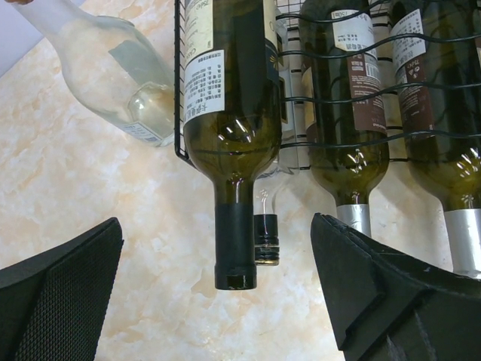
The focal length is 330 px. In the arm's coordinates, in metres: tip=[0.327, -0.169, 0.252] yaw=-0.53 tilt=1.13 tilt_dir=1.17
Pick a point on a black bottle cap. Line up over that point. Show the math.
Black bottle cap: at (267, 232)
Where the gripper would land: (251, 237)
Gap right in the picture ≈ 0.000 m
Gap up in the picture ≈ 0.012 m
Picture right, in the arm's axes = (cos(yaw), sin(yaw)) = (cos(-0.53), sin(-0.53)) = (0.863, -0.506)
Picture up, in the arm's axes = (-sin(yaw), cos(yaw)) = (0.506, 0.863)
Move = gap right * picture right + gap up * picture up = 0.000 * (0.863, -0.506) + 0.012 * (0.506, 0.863) = (0.006, 0.010) m
Target = tip + move = (0.327, -0.169) + (0.006, 0.010) = (0.333, -0.159) m
Distance to move = sqrt(0.006^2 + 0.010^2) = 0.012 m
Lined up before the move (within 0.02 m)? 0.012 < 0.02, so yes
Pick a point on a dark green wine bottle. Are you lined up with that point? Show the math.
Dark green wine bottle: at (458, 165)
Where the gripper would land: (251, 237)
Gap right in the picture ≈ 0.166 m
Gap up in the picture ≈ 0.063 m
Picture right, in the arm's axes = (cos(yaw), sin(yaw)) = (cos(-0.53), sin(-0.53)) = (0.863, -0.506)
Picture up, in the arm's axes = (-sin(yaw), cos(yaw)) = (0.506, 0.863)
Move = gap right * picture right + gap up * picture up = 0.166 * (0.863, -0.506) + 0.063 * (0.506, 0.863) = (0.175, -0.030) m
Target = tip + move = (0.327, -0.169) + (0.175, -0.030) = (0.502, -0.199) m
Distance to move = sqrt(0.175^2 + (-0.030)^2) = 0.178 m
Lined up (within 0.02 m)? 0.178 >= 0.02, so no
